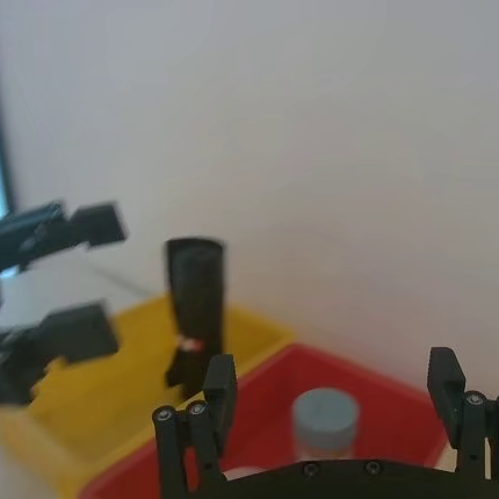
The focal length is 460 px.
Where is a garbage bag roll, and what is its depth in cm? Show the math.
Location: (197, 304)
Opposite edges: (174, 318), (223, 318)
Size in the image = 223 − 174 = 49 px
True size ≈ 4.4 cm
Depth = focal length × true size ÷ size in the image = 460 × 4.4 ÷ 49 = 41.3 cm
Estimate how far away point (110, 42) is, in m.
0.553
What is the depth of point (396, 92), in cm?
37.0
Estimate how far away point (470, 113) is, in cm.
34.1
